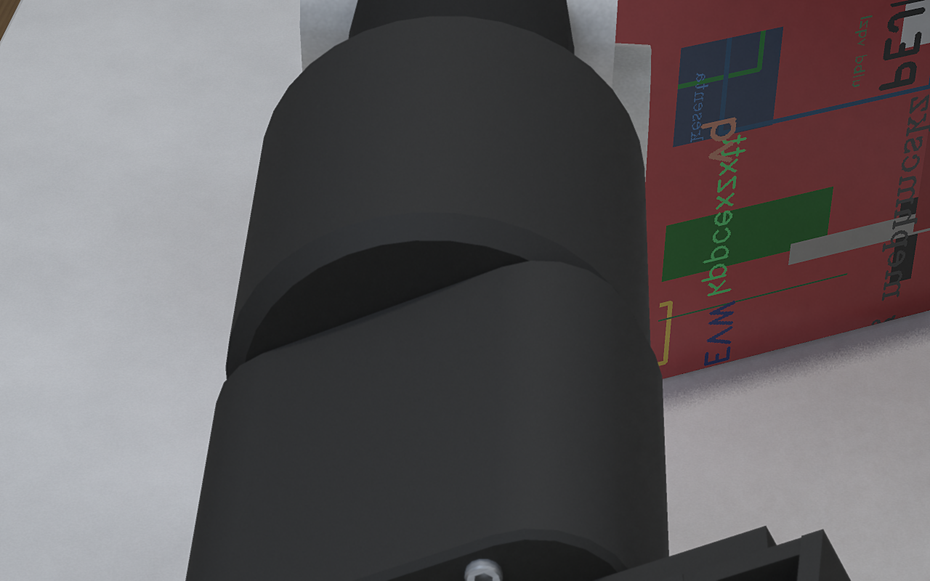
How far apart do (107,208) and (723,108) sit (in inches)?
9.72

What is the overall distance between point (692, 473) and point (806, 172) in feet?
0.338

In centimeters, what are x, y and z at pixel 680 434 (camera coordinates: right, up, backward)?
(6.9, -4.6, -83.7)

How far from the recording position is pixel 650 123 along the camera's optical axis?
793 mm

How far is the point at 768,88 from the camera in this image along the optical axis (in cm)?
80.4

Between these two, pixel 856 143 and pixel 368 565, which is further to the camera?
pixel 856 143

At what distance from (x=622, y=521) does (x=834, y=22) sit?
0.473m

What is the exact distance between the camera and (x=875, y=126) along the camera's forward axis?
832mm

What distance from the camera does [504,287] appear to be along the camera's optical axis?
1.259 ft

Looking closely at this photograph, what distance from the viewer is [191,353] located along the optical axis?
2.839ft

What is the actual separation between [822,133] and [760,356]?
87mm

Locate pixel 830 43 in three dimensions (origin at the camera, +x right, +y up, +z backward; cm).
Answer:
(11.3, 7.6, -80.4)

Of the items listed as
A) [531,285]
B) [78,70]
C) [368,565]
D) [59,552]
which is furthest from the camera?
[78,70]

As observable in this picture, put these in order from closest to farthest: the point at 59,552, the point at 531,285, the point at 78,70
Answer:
1. the point at 531,285
2. the point at 59,552
3. the point at 78,70

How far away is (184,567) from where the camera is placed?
2.563 ft

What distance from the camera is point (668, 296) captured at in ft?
2.749

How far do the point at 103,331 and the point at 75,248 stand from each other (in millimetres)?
50

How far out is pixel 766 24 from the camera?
789 mm

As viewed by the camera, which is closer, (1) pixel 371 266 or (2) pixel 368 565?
(2) pixel 368 565

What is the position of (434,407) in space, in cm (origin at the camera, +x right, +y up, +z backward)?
(-0.4, -1.7, -36.9)

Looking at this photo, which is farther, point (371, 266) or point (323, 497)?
point (371, 266)

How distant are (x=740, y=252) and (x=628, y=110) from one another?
0.854 ft

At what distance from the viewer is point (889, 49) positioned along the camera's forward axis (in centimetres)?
81.6
